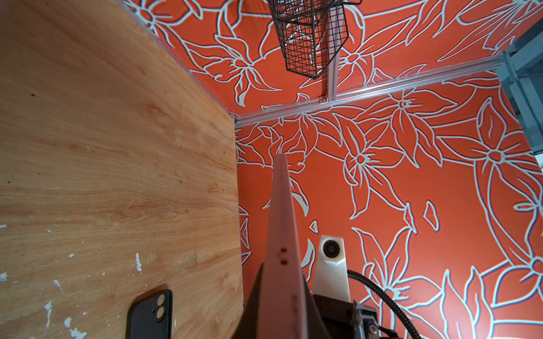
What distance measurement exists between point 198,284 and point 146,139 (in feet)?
1.01

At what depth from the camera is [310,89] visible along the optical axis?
0.70 meters

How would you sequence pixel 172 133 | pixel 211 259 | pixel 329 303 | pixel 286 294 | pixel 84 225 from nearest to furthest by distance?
pixel 286 294, pixel 329 303, pixel 84 225, pixel 172 133, pixel 211 259

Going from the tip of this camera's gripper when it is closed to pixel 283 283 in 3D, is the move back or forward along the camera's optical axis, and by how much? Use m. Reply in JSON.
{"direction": "back", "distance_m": 0.029}

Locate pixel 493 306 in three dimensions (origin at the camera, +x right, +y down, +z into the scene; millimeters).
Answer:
(596, 371, 522)

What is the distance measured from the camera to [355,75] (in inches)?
25.64

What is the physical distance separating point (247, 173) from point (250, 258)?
30.7cm

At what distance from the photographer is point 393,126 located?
684 mm

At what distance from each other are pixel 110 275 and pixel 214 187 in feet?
0.99

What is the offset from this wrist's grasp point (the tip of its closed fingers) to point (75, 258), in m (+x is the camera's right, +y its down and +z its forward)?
(-0.240, 0.056, 0.135)

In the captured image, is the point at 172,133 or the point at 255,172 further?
the point at 255,172

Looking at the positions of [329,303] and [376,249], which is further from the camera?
[376,249]

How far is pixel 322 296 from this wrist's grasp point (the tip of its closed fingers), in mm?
177

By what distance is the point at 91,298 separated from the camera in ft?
0.78

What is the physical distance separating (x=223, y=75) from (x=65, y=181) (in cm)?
45.8

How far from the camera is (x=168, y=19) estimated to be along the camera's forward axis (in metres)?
0.41

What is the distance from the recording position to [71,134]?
243mm

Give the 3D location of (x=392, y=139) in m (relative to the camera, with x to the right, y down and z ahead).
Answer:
(0.414, -0.078, 0.675)

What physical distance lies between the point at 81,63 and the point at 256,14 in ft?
1.09

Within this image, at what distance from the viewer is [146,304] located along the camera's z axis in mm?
300

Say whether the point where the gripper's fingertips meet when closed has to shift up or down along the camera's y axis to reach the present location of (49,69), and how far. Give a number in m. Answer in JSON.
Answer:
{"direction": "up", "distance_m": 0.158}

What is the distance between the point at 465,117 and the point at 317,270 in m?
0.74

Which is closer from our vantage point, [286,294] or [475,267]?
[286,294]

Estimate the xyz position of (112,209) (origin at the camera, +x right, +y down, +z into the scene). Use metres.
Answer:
(-0.238, 0.063, 0.276)

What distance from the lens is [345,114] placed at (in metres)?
0.74

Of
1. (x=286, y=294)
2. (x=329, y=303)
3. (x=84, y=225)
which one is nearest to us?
(x=286, y=294)

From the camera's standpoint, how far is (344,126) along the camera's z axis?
0.73m
